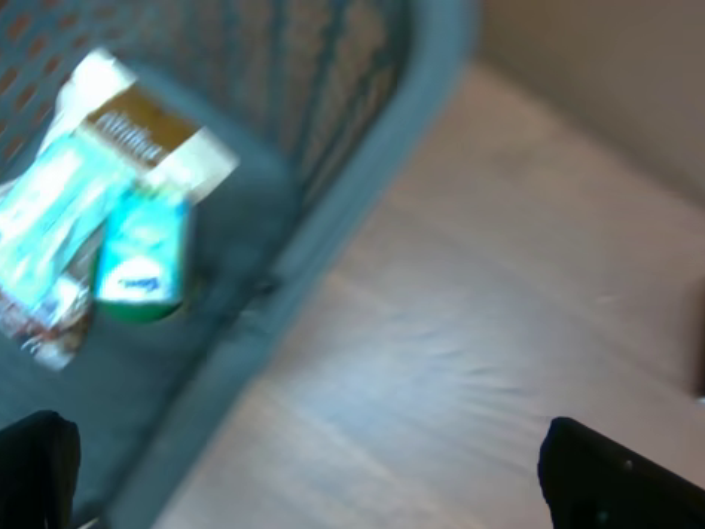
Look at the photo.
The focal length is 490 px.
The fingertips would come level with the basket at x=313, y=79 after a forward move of 257 millimeters.
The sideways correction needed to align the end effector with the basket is 6 millimeters to the right.
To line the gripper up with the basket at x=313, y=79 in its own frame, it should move 6 millimeters to the right and 45 millimeters up.
